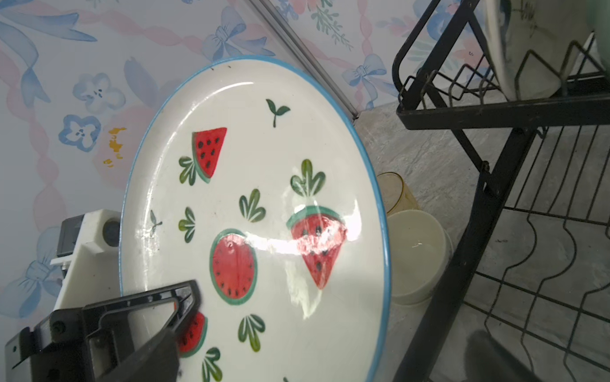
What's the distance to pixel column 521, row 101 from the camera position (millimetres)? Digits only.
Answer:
165
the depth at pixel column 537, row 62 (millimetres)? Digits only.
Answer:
177
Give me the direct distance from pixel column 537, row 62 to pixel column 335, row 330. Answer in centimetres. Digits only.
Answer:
19.4
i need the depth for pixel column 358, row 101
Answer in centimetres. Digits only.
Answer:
85.7
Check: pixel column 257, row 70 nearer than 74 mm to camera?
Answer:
No.
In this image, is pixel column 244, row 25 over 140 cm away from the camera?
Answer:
No.
